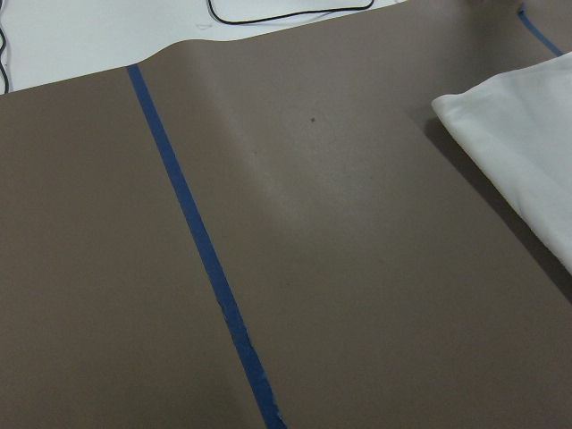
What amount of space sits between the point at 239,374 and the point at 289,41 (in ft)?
0.99

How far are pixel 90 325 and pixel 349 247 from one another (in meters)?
0.17

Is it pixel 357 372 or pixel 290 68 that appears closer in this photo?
pixel 357 372

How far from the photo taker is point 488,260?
0.950 feet

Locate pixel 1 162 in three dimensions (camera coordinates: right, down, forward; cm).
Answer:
(-20.7, -4.0, 30.1)

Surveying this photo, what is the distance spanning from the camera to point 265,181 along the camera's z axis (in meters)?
0.31

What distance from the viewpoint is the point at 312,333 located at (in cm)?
25.3

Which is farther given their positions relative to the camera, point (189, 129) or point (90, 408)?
point (189, 129)

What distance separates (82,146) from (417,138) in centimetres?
26.4

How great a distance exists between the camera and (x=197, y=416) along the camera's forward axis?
0.741 feet

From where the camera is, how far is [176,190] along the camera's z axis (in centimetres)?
29.9

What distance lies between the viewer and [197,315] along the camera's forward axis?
0.25 m

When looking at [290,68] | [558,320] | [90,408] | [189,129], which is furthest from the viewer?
[290,68]

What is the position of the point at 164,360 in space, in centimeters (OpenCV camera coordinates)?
(-7.0, 8.3, 23.9)

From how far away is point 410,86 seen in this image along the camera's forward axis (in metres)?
0.38

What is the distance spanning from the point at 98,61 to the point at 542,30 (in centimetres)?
50.6

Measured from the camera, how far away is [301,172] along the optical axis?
31.5 cm

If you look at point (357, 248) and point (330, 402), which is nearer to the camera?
point (330, 402)

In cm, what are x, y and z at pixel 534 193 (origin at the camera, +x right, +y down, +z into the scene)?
(18.4, -1.7, 30.7)

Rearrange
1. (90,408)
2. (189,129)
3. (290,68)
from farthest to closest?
(290,68) → (189,129) → (90,408)

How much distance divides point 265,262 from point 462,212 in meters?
0.15

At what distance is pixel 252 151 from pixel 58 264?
0.507 ft

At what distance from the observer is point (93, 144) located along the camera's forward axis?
314 millimetres
